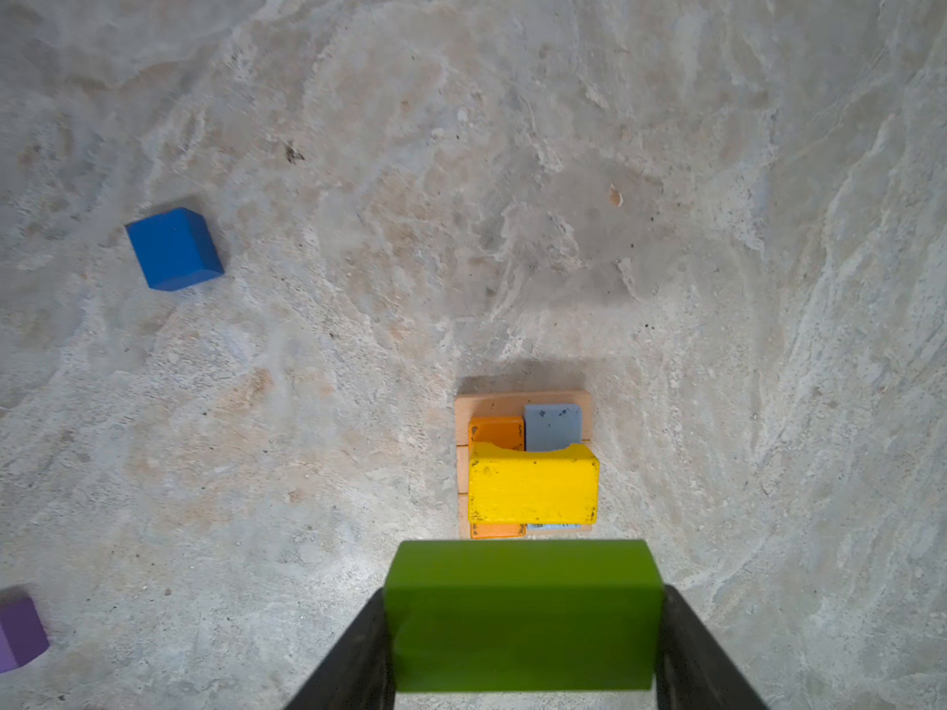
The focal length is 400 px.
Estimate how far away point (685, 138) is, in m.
0.228
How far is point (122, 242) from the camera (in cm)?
20.9
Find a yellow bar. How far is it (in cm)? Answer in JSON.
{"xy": [524, 486], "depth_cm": 17.6}
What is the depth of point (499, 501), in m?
0.176
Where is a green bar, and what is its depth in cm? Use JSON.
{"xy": [528, 615], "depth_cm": 8.7}
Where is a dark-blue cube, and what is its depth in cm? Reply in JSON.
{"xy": [169, 238], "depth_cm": 19.7}
